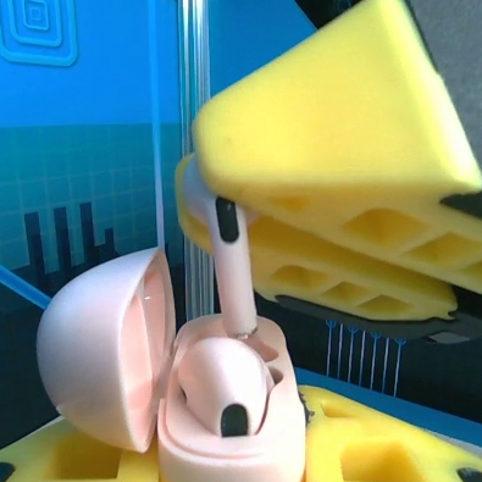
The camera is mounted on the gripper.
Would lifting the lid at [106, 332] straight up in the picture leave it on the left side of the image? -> yes
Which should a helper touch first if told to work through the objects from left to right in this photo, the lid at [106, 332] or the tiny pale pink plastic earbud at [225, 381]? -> the lid
